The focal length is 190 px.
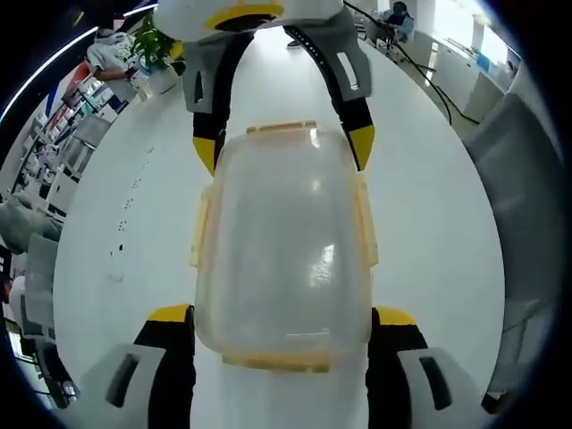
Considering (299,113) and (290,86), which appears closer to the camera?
(299,113)

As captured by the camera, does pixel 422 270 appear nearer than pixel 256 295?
No

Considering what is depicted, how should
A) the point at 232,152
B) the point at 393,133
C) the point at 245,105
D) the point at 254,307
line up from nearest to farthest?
the point at 254,307
the point at 232,152
the point at 393,133
the point at 245,105

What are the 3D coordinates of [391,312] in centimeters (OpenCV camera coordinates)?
(6.1, 5.1, 8.5)

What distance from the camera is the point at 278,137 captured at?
136 millimetres

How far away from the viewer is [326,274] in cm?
9.6

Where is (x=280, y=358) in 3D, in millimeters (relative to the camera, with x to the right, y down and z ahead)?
(-2, 73, 81)

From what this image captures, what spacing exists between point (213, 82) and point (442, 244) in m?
0.262

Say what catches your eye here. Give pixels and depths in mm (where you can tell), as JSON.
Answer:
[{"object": "clear plastic container", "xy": [281, 241]}, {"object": "green plant", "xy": [152, 45]}, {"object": "white table", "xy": [429, 223], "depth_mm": 167}, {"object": "grey chair", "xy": [523, 206]}]

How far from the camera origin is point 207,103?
10.6cm

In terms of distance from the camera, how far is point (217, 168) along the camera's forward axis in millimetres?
136

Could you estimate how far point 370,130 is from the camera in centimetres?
11.1

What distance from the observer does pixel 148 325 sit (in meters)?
0.065

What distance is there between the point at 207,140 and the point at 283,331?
140 mm

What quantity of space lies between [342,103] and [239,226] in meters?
0.103

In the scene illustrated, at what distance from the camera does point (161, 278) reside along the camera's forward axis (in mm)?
194

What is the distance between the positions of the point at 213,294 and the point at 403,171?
9.44 inches

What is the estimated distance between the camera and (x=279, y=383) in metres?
0.132
